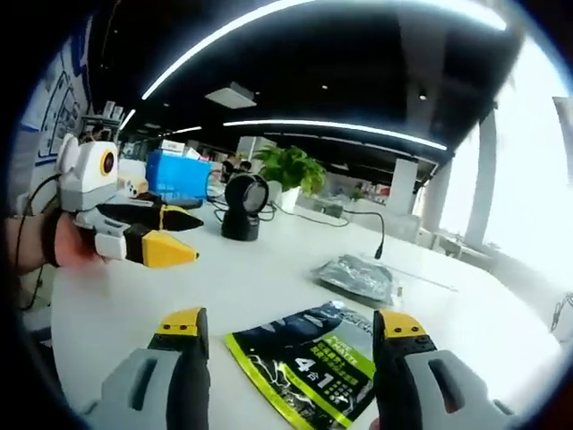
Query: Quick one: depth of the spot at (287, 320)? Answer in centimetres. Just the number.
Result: 17.1
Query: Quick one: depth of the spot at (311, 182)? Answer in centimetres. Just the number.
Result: 85.4
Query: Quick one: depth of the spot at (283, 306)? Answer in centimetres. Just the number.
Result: 20.0
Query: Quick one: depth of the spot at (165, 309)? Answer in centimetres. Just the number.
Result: 13.2
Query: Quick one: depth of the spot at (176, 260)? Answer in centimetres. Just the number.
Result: 12.7
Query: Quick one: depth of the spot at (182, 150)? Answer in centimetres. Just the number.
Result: 49.0
